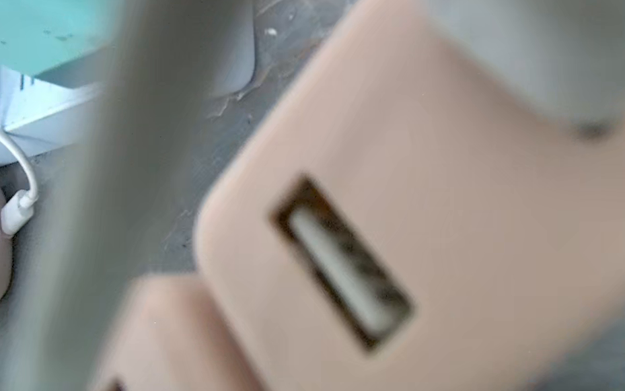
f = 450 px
Check which of the spot at (10, 314) and the spot at (311, 42) is farther from the camera. Reply in plain English.
Depth comparison of the spot at (10, 314) and the spot at (311, 42): the farther is the spot at (10, 314).
Estimate the camera's range to the spot at (4, 41). Reply in plain English.
Seen from the camera, the spot at (4, 41) lies at a depth of 99 mm.
At what distance from the camera does the spot at (16, 123) appear? Reply in plain English.
Seen from the camera, the spot at (16, 123) lies at a depth of 144 mm.
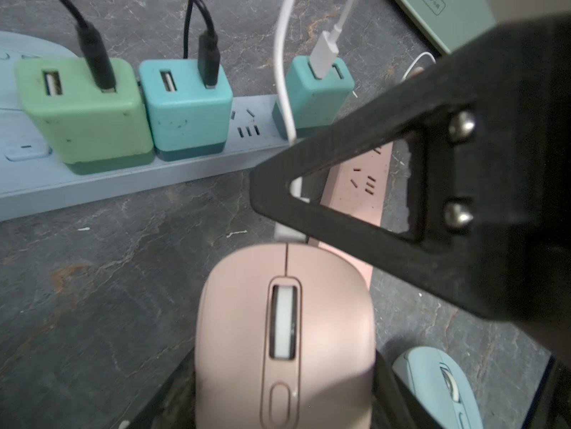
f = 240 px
Check which of the spot at (164, 332) and the spot at (328, 15) is farther from the camera. Reply in plain English.
Depth comparison of the spot at (164, 332) and the spot at (328, 15): the farther is the spot at (328, 15).
Estimate the camera's range to the spot at (330, 407). Reply in plain English.
Seen from the camera, the spot at (330, 407) lies at a depth of 70 mm.
At what distance from the camera does the spot at (281, 258) appear? Reply in plain English.
Seen from the camera, the spot at (281, 258) lies at a depth of 83 mm.
